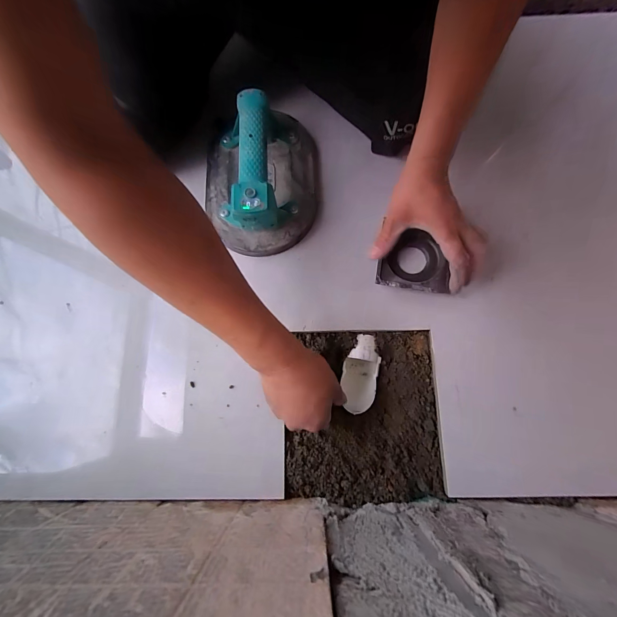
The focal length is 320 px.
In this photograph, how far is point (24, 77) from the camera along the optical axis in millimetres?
183

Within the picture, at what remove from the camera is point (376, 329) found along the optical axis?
43.6cm

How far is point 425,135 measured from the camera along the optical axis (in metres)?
0.361

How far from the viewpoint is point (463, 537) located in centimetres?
29.6

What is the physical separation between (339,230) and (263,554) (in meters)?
0.393

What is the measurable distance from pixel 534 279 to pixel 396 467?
0.396 meters

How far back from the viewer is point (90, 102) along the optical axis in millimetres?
206

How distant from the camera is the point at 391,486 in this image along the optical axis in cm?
38.1

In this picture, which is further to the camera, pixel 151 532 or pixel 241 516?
pixel 241 516

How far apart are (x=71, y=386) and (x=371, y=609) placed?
1.111m

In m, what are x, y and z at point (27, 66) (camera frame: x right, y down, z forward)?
(-0.162, -0.139, 0.182)

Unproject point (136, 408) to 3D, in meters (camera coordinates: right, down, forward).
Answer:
(-0.690, 0.402, 1.267)

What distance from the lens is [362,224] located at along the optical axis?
477mm

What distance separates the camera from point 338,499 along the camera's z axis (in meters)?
0.379

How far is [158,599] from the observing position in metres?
0.206

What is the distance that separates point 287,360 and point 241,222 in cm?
22.4

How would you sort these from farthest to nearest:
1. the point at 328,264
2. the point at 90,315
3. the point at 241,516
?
the point at 90,315, the point at 328,264, the point at 241,516

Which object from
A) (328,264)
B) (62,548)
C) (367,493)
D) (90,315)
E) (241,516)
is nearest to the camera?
(62,548)

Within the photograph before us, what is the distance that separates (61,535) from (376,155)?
1.956ft

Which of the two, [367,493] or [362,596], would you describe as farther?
[367,493]

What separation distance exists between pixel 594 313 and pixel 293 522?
20.14 inches

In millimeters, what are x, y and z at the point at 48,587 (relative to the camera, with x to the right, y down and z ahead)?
(-183, 196, 222)
